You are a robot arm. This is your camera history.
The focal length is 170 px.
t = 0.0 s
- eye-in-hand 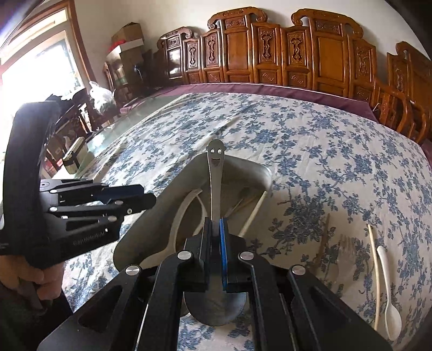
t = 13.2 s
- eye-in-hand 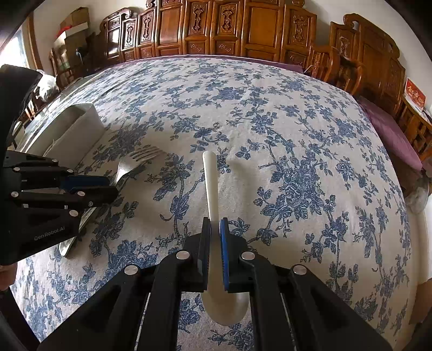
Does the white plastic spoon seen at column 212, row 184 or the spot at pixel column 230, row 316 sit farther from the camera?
The white plastic spoon seen at column 212, row 184.
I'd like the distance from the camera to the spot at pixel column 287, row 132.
210mm.
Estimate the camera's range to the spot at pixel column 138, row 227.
137mm.
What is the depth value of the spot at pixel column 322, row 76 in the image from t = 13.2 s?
492mm.
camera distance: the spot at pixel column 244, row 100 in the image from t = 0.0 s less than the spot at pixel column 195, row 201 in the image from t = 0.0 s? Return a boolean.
False
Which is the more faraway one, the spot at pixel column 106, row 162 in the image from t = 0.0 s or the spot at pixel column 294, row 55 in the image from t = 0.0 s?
The spot at pixel column 294, row 55 in the image from t = 0.0 s.
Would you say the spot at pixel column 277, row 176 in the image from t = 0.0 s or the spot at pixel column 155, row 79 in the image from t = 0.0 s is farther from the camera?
The spot at pixel column 155, row 79 in the image from t = 0.0 s.
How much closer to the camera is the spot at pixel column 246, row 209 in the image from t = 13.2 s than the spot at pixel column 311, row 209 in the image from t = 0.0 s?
64mm.
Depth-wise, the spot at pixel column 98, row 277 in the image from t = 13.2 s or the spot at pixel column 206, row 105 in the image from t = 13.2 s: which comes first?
The spot at pixel column 98, row 277 in the image from t = 13.2 s.
